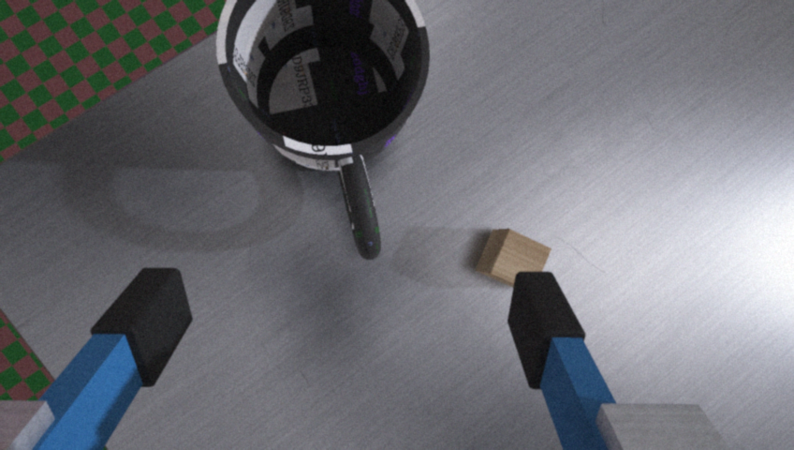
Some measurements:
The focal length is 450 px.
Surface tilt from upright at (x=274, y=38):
5°
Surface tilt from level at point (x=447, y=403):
0°
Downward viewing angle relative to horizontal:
83°
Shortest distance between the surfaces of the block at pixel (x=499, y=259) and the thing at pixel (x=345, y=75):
59 millimeters
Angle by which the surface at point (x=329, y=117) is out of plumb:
90°
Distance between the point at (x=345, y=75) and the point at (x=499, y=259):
123 millimeters
